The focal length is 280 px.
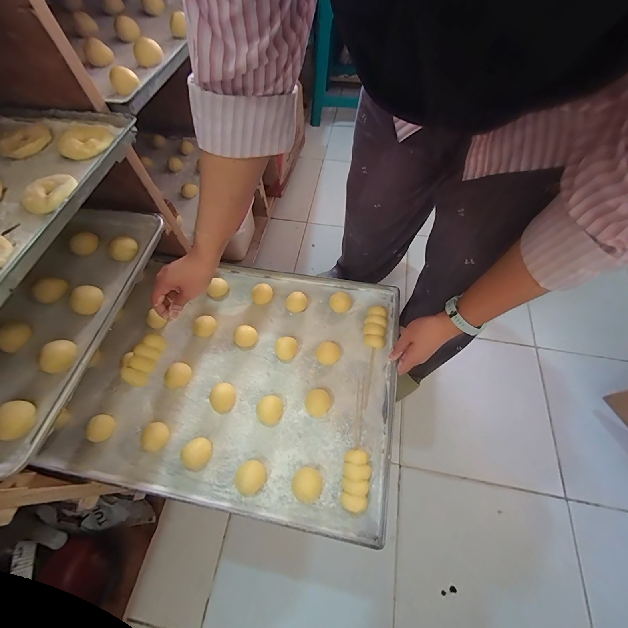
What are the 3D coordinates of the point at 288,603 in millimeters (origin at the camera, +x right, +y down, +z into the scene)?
(-55, 630, 615)

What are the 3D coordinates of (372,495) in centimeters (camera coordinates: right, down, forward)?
(8.5, 26.3, 40.8)

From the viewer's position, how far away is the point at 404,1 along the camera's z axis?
194 mm

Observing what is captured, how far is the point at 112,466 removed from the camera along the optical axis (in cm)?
42.6

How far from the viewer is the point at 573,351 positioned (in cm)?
86.0

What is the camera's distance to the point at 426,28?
0.654ft

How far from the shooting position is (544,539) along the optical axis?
2.155ft

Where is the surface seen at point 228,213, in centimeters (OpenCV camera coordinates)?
(-11.4, -13.4, 37.6)

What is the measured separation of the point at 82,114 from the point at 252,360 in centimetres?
41.0

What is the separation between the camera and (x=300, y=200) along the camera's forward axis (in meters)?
1.160

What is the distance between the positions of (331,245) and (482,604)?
1.035m

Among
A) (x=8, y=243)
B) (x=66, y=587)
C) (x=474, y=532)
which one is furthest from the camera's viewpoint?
(x=474, y=532)

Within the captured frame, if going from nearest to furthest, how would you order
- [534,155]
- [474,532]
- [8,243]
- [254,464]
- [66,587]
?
[8,243] < [534,155] < [254,464] < [66,587] < [474,532]

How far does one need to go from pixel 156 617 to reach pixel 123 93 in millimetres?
971

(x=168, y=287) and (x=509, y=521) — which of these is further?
(x=509, y=521)

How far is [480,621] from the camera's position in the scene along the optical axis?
592 millimetres

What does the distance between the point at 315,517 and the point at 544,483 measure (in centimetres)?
67.2

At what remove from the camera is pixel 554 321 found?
0.887m

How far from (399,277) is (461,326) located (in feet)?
2.093

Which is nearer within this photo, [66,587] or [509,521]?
[66,587]

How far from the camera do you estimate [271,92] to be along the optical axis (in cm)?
29.4

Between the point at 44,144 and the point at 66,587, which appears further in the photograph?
the point at 66,587

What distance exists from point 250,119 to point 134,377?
36.2 centimetres
